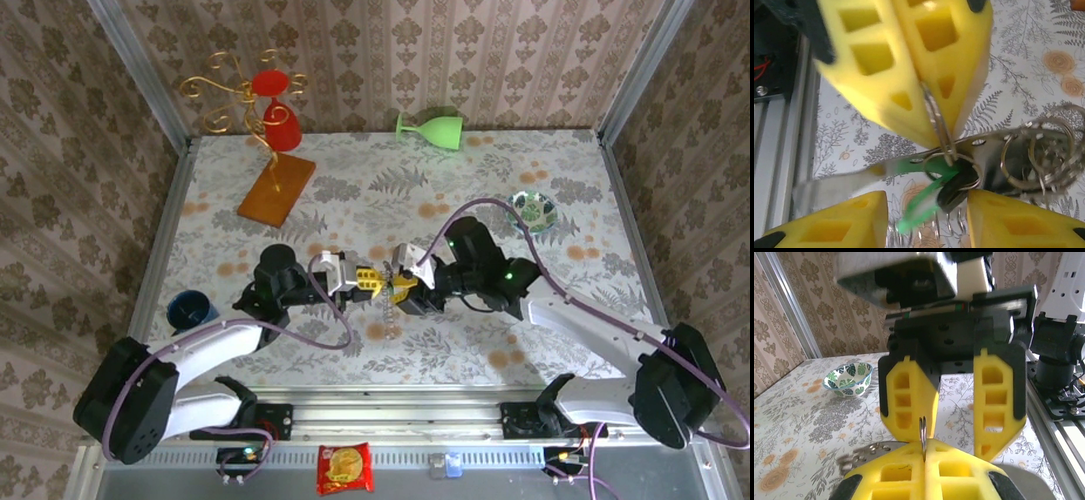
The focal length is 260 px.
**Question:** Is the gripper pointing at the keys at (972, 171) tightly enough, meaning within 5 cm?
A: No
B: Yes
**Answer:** B

